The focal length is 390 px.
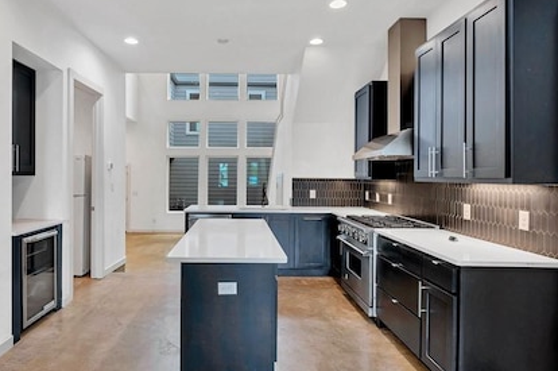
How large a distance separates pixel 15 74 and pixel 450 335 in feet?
13.2

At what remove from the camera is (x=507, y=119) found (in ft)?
8.00

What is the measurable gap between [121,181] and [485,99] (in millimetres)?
4663

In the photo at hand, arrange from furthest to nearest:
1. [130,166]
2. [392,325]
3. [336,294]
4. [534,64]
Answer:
[130,166] > [336,294] > [392,325] > [534,64]

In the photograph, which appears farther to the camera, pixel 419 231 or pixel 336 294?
pixel 336 294

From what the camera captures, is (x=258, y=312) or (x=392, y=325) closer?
(x=258, y=312)

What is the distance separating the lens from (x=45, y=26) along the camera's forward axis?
3.34 metres

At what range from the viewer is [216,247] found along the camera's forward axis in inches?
102

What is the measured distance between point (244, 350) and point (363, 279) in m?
1.76

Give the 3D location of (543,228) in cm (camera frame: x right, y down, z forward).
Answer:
(159, 26, 262)

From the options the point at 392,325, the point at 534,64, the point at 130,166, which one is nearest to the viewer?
the point at 534,64

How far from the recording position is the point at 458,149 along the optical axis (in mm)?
2949

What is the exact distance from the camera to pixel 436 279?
270 cm

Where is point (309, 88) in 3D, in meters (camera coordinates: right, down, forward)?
(0.39, -1.31, 5.36)

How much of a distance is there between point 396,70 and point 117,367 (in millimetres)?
3723

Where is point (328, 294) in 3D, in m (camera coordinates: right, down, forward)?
(0.54, 1.25, 4.69)

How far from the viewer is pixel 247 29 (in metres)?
4.14

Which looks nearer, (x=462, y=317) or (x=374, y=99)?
(x=462, y=317)

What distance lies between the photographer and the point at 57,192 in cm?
377

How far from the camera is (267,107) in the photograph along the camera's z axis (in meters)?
9.27

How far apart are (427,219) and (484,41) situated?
2.08 m

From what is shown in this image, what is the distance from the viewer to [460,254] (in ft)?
8.56

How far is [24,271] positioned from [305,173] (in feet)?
12.7
